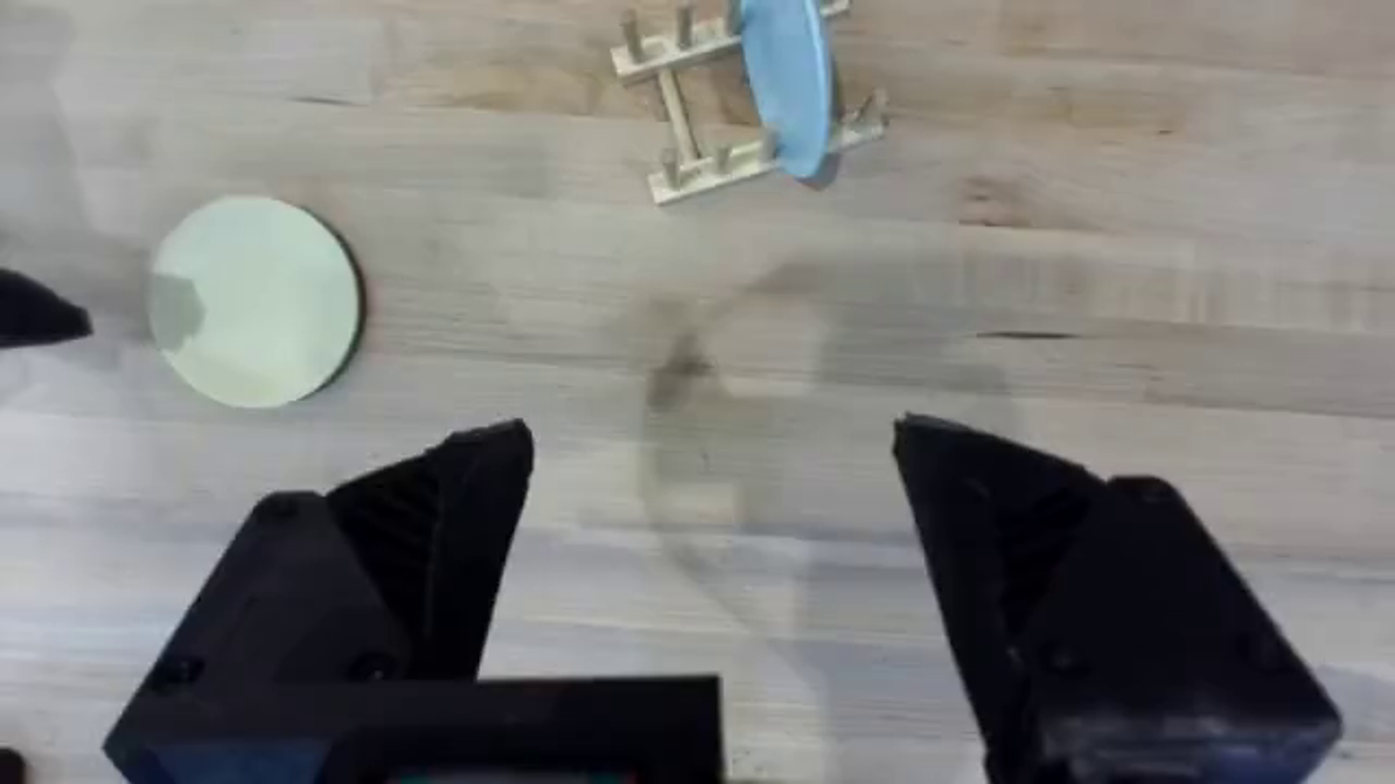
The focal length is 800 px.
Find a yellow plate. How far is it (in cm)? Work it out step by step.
Location: (253, 286)
Opposite edges: (178, 226), (329, 377)
Apparent size = sqrt((329 - 178)**2 + (377 - 226)**2) = 214 px
True size ~ 11.7 cm
Depth = focal length * true size / apparent size = 800 * 11.7 / 214 = 43.7 cm
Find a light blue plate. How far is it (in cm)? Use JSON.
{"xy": [777, 86], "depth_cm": 38.5}
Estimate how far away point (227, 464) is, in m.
0.447
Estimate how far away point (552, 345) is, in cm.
44.1
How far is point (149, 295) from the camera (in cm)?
44.1
